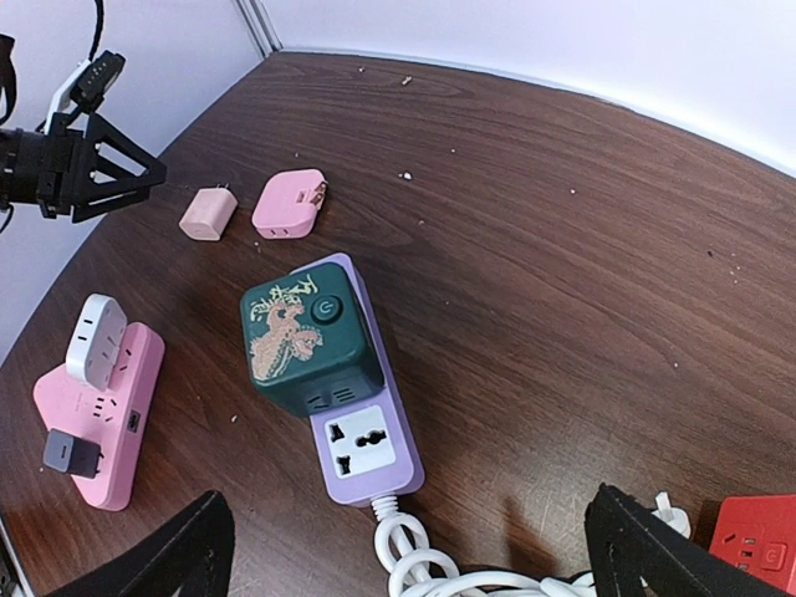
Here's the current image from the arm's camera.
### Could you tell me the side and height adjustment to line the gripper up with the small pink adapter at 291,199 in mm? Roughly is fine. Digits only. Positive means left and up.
+98, +24

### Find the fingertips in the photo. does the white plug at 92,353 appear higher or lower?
higher

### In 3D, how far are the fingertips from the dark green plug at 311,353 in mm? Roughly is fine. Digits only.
102

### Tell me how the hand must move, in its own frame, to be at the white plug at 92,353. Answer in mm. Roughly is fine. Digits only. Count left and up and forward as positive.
+215, -42, +133

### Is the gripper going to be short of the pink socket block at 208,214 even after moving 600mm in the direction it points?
no

